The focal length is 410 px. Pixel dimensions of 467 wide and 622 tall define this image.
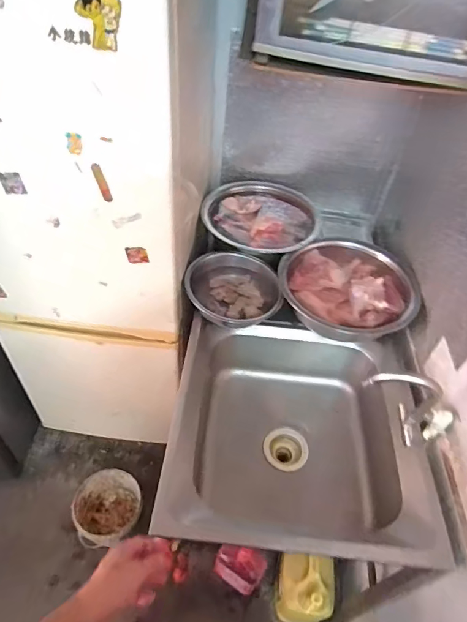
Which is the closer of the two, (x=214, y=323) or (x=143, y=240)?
(x=143, y=240)

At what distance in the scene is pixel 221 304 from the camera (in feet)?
3.349

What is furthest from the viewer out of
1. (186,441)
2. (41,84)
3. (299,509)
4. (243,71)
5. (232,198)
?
(232,198)

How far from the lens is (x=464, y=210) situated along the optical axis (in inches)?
33.36

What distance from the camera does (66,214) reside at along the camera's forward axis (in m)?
0.798

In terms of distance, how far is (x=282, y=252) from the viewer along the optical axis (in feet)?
3.522

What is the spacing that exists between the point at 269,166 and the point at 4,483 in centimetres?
150.5

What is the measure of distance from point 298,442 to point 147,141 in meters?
0.767

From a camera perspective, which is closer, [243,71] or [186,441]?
[186,441]

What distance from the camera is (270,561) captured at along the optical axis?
136.3cm

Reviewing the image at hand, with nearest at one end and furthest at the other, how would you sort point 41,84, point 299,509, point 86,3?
point 86,3 → point 41,84 → point 299,509

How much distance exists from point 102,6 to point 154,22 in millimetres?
70

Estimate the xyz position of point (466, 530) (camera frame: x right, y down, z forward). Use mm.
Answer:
(406, 382, 707)

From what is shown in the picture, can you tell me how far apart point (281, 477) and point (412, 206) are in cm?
93.0

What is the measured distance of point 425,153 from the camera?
1.216 meters

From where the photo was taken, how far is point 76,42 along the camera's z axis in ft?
1.898

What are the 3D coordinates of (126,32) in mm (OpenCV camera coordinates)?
(-149, -388, 566)

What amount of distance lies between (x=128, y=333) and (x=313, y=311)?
1.575 ft

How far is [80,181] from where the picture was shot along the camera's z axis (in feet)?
2.439

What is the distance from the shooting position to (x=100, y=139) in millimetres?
682

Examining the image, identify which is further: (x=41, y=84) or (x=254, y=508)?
(x=254, y=508)

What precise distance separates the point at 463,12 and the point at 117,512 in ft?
5.388

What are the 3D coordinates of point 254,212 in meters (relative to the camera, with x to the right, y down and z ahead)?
(0.061, -0.294, 1.208)
